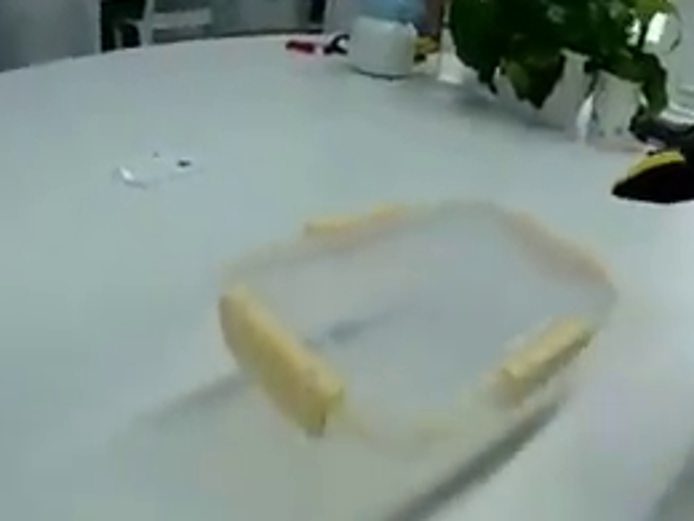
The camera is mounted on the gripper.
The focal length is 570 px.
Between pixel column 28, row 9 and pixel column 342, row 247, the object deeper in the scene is pixel column 28, row 9.
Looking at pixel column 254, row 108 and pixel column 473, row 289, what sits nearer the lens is pixel column 473, row 289.
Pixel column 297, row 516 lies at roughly 205 millimetres from the camera.
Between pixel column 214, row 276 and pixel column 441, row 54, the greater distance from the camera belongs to pixel column 441, row 54.
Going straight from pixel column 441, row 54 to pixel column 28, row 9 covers 1038 millimetres.
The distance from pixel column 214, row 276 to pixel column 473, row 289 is 168 millimetres.
